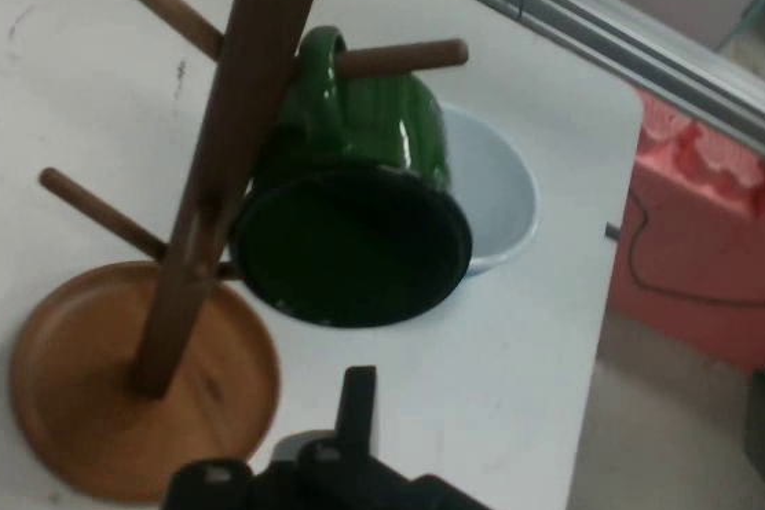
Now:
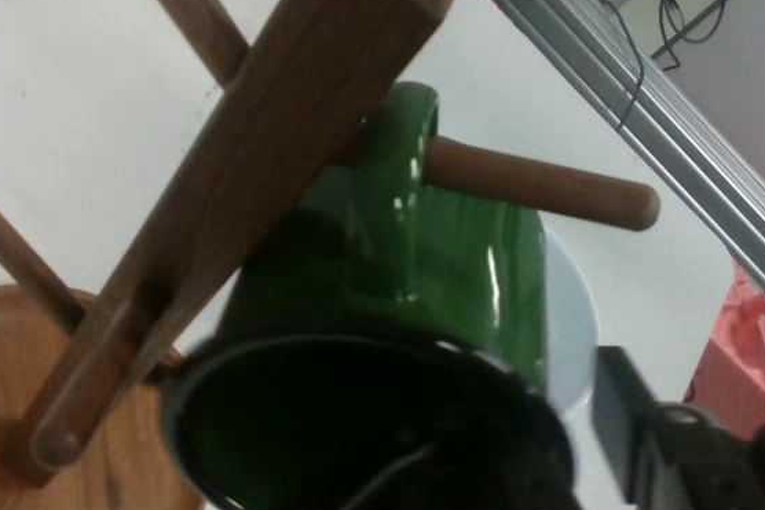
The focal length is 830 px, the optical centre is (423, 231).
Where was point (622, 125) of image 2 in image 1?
[522, 13]
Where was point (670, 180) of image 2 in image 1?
[576, 46]
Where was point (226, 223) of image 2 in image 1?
[239, 142]
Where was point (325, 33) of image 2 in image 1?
[260, 14]
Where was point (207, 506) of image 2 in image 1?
[283, 384]
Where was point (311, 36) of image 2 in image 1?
[254, 18]
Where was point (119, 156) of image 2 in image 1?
[126, 160]
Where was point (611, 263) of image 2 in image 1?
[537, 128]
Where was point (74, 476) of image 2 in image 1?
[182, 385]
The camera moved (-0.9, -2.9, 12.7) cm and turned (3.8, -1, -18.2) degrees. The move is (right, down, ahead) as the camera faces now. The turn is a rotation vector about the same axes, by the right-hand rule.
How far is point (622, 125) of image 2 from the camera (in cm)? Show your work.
Match in image 1: (522, 13)
Lens distortion: small
With the camera's turn undone = (522, 13) rotated by (-3.8, 1, 18.2) degrees = (589, 113)
Disparity in x = 589 - 622 = -33 px
Pixels from centre = 589 - 423 = 166 px
Depth = (focal length × move right - pixels from centre × move ahead) / disparity = (830 × (-0.9) - 166 × 12.7) / (-33) = (-747 - 2108.2) / (-33) = -2855.2 / (-33) = 86.5 cm
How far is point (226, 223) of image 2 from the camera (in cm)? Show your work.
Match in image 1: (239, 142)
Lens distortion: small
With the camera's turn undone = (239, 142) rotated by (-3.8, 1, 18.2) degrees = (283, 147)
Disparity in y = 147 - 223 = -76 px
Pixels from centre = 147 - 231 = -84 px
Depth = (focal length × move down - pixels from centre × move ahead) / disparity = (830 × (-2.9) - (-84) × 12.7) / (-76) = (-2407 - (-1066.8)) / (-76) = -1340.2 / (-76) = 17.6 cm
